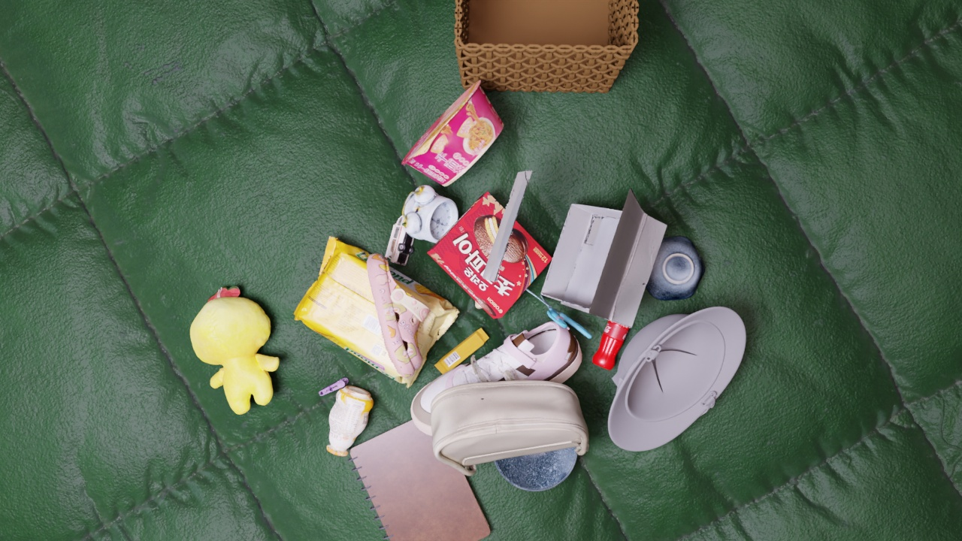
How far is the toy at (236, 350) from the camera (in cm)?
112.3
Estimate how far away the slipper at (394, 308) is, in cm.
105.1
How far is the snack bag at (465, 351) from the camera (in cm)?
114.8
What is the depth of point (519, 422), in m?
0.97
